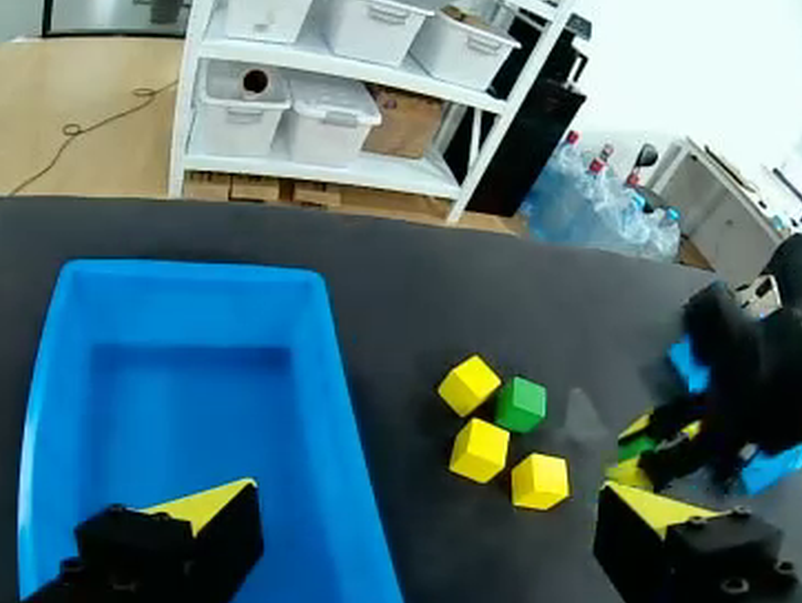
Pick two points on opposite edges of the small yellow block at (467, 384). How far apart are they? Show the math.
Physical span ≈ 4.0 cm
Edge pixels: (448, 404), (486, 366)
Span in the image = √((486 - 448)² + (404 - 366)²) = 54 px
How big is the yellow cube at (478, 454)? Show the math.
Physical span ≈ 4.1 cm
Edge pixels: (469, 478), (491, 425)
Span in the image = √((491 - 469)² + (478 - 425)²) = 57 px
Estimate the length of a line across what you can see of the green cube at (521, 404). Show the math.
Physical span ≈ 4.4 cm
Edge pixels: (521, 377), (521, 433)
Span in the image = 433 - 377 = 56 px
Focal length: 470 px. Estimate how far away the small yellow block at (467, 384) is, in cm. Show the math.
Distance = focal length × physical span / span in the image = 470 × 4.0 / 54 = 34.8 cm
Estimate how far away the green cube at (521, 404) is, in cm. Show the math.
Distance = focal length × physical span / span in the image = 470 × 4.4 / 56 = 36.9 cm
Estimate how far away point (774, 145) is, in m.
2.572
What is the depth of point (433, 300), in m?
0.428
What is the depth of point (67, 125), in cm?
133.6
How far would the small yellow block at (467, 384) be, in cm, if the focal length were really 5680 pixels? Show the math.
Distance = focal length × physical span / span in the image = 5680 × 4.0 / 54 = 420.7 cm
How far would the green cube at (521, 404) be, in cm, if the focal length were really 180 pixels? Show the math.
Distance = focal length × physical span / span in the image = 180 × 4.4 / 56 = 14.1 cm
